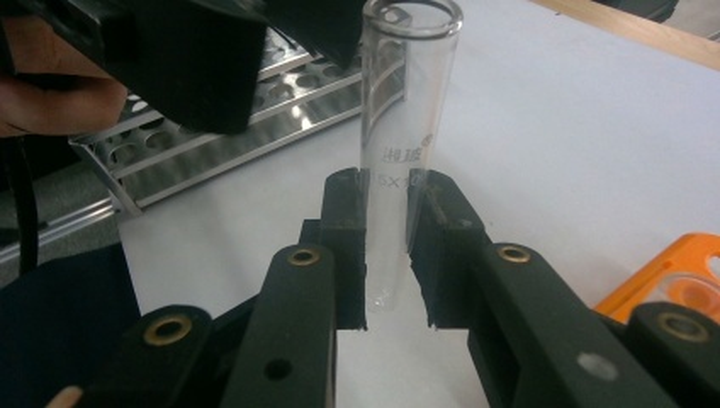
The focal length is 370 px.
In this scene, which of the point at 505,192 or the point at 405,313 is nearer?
the point at 405,313

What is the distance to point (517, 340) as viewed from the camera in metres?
0.058

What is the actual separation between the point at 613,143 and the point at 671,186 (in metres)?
0.049

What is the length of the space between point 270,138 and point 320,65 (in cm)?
7.0

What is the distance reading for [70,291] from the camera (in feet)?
0.911

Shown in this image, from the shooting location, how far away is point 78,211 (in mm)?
1107

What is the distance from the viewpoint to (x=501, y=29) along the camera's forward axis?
1.335 ft

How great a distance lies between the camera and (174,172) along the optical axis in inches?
10.59

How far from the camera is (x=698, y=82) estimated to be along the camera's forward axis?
323mm

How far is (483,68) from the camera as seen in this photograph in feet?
1.174

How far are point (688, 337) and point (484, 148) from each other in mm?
243

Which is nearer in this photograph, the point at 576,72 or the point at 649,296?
the point at 649,296

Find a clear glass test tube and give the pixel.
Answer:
[405,109]

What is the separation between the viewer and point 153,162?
246 mm

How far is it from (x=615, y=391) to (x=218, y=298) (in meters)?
0.212

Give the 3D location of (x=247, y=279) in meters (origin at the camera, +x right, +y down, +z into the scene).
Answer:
(-0.069, 0.047, 0.226)

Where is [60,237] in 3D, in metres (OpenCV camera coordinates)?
(-0.868, 0.097, 1.063)

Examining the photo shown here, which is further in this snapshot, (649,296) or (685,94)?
(685,94)
